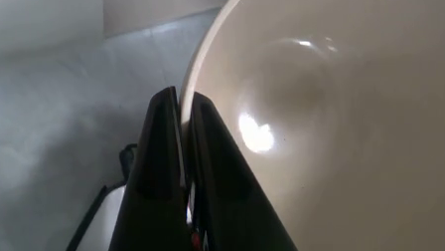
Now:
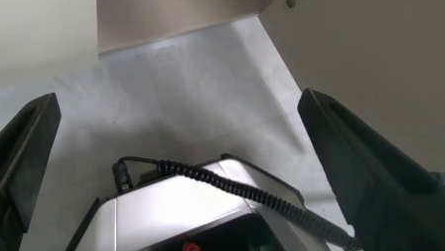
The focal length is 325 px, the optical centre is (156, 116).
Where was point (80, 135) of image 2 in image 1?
[85, 121]
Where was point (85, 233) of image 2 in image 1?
[93, 221]
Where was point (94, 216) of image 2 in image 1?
[102, 204]
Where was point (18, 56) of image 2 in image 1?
[20, 39]
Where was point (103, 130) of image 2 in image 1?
[109, 116]
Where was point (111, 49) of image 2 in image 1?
[117, 32]
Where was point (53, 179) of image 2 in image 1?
[58, 165]
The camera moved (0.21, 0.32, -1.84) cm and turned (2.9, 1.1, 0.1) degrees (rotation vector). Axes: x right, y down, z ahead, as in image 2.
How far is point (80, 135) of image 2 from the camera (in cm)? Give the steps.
Same point in image 1: (85, 121)
Lens distortion: small
Without the rotation = (85, 121) rotated by (-2.9, -1.1, -0.1) degrees = (78, 138)
Parallax in y = 138 - 135 = 3 px, too small to triangulate
Depth: about 71.1 cm
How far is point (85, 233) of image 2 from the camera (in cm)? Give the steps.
Same point in image 1: (93, 221)
Lens distortion: small
Without the rotation = (93, 221) rotated by (-2.9, -1.1, -0.1) degrees = (86, 240)
Parallax in y = 240 - 233 = 7 px, too small to triangulate
Depth: about 48.2 cm
